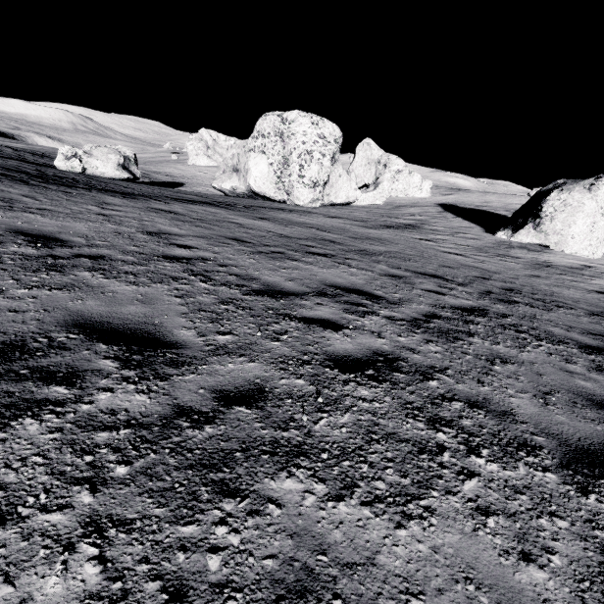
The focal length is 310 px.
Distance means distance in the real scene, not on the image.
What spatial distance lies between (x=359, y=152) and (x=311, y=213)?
1169 inches

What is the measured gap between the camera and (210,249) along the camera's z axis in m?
7.01

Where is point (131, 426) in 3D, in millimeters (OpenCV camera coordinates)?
(-1134, 825, 2101)

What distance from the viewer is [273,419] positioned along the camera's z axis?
2410 millimetres

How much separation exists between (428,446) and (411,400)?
583 millimetres

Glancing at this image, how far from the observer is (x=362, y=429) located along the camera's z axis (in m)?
2.49

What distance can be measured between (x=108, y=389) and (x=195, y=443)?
0.87 metres

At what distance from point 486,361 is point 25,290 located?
576 cm

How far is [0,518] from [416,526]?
6.92ft

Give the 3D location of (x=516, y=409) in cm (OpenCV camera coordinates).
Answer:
(220, 110, 322)

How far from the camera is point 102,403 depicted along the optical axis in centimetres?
224

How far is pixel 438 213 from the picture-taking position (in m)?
30.2

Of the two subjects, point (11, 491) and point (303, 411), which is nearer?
point (11, 491)

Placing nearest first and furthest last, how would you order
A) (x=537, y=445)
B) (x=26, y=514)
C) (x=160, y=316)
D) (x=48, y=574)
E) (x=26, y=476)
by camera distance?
(x=48, y=574), (x=26, y=514), (x=26, y=476), (x=537, y=445), (x=160, y=316)

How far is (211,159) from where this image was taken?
6690 cm

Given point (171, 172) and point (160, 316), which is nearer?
point (160, 316)

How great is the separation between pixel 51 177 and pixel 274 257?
44.7 feet

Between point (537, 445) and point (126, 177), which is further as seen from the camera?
point (126, 177)

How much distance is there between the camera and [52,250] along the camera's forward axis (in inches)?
197

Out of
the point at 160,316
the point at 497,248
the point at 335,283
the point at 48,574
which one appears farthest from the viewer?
the point at 497,248

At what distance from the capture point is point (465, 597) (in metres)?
1.52

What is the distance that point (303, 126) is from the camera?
2465cm

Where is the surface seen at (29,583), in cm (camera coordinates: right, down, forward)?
(-110, 114, 128)
